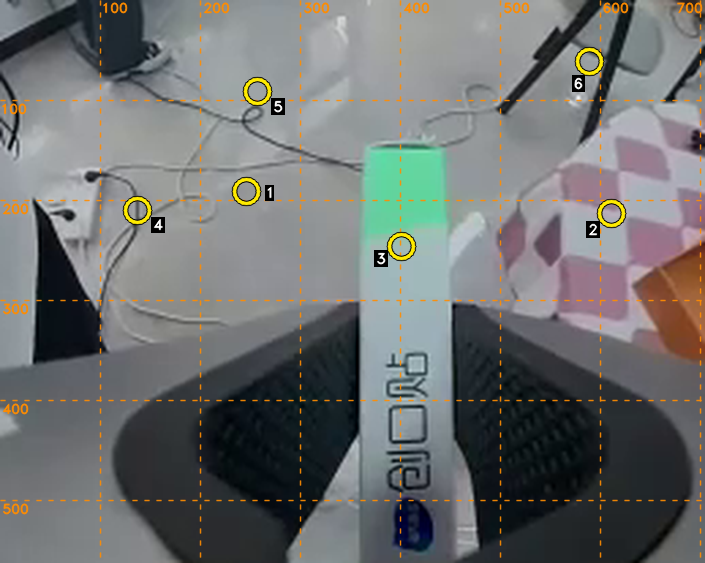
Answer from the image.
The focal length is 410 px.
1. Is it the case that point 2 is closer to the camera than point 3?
No
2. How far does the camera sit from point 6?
1.48 m
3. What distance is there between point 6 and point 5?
1.48 m
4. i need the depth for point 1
1.25 m
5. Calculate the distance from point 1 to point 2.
1.05 m
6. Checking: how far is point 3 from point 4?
1.31 m
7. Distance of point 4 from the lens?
1.22 m
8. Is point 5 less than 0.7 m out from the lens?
No
